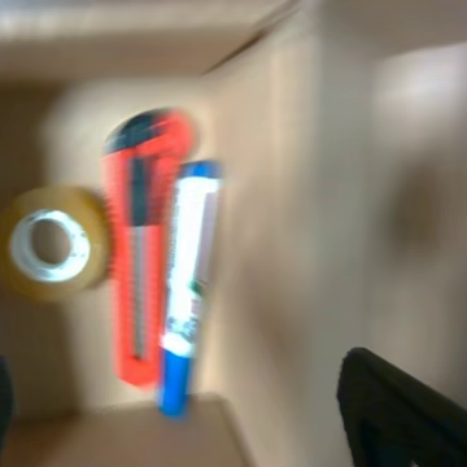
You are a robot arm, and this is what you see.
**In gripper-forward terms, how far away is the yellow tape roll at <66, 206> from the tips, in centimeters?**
13.6

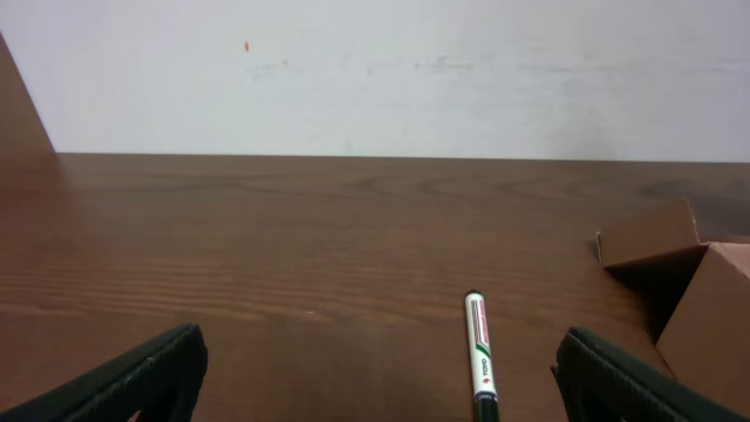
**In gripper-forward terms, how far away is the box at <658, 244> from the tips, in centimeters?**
18.6

